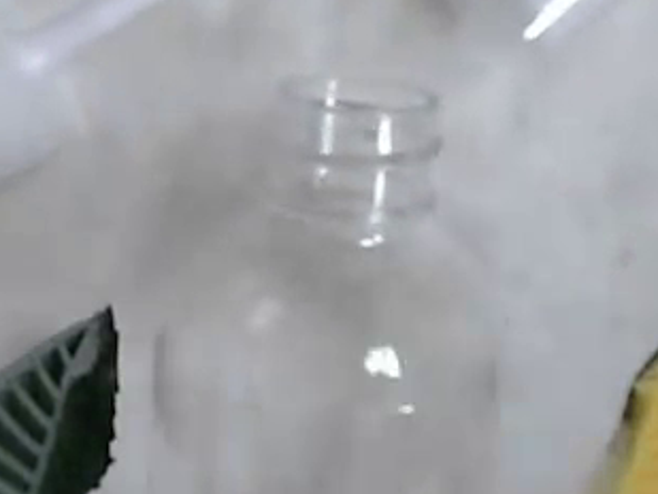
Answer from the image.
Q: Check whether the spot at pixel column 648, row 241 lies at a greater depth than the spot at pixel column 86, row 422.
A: Yes
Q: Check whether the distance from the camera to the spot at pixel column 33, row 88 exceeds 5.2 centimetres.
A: Yes
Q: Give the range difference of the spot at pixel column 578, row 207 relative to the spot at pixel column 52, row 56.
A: 2.8 centimetres
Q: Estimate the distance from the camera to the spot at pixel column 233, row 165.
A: 13.3 centimetres
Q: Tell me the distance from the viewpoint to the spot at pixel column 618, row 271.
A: 14.7 centimetres
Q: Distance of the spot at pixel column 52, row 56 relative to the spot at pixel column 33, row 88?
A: 0.7 centimetres
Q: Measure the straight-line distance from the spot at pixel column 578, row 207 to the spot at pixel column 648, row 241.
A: 1.2 centimetres
